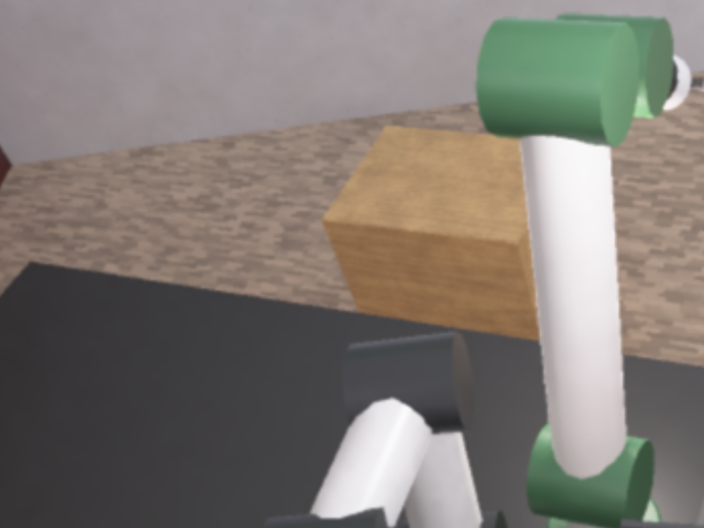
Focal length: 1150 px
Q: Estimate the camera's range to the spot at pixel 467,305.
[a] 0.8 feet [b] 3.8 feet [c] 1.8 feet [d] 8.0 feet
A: [d] 8.0 feet
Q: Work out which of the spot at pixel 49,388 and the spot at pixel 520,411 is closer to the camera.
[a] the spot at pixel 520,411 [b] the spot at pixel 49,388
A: [a] the spot at pixel 520,411
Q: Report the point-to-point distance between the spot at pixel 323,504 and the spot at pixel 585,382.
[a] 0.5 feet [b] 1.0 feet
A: [b] 1.0 feet
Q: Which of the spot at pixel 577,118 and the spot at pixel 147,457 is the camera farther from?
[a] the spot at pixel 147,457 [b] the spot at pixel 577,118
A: [a] the spot at pixel 147,457
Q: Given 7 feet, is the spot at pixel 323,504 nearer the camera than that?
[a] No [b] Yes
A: [b] Yes
